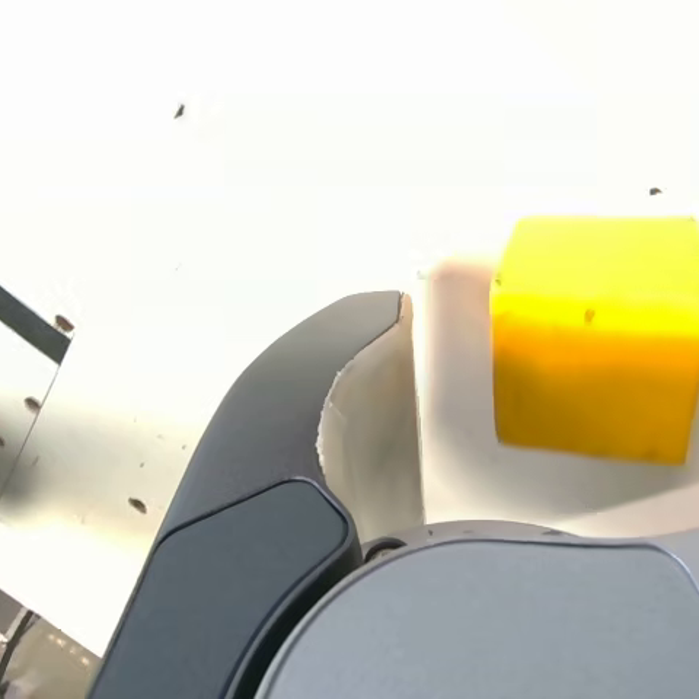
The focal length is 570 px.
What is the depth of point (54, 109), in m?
0.164
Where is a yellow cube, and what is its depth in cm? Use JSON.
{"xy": [605, 341], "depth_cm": 10.2}
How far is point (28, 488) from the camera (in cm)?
30.3
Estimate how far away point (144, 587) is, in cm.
6.3
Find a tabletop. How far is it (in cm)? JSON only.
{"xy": [309, 190], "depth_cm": 15.2}
